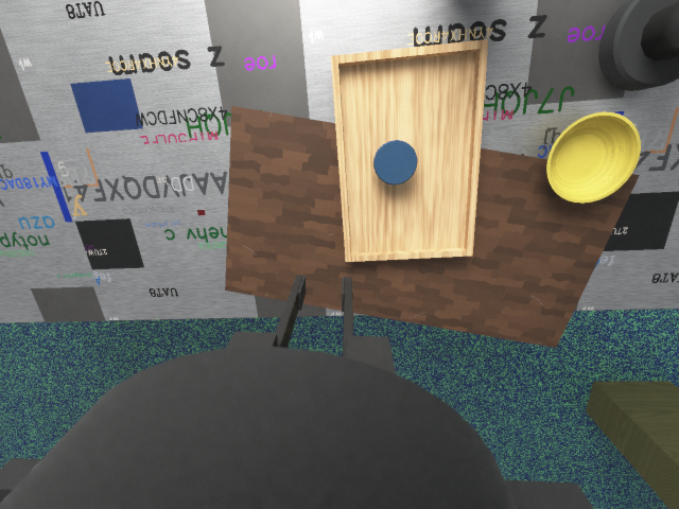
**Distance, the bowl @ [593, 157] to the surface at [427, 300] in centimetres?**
24.7 cm

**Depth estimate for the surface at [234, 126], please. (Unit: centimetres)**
35.2 cm

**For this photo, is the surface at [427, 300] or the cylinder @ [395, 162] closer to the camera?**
the cylinder @ [395, 162]

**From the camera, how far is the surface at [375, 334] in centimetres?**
132.6 cm

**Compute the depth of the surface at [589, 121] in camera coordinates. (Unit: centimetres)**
31.3 cm

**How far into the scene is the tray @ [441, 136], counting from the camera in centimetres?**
33.9 cm

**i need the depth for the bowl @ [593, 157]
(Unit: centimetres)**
33.6 cm

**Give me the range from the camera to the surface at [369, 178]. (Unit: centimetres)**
35.9 cm

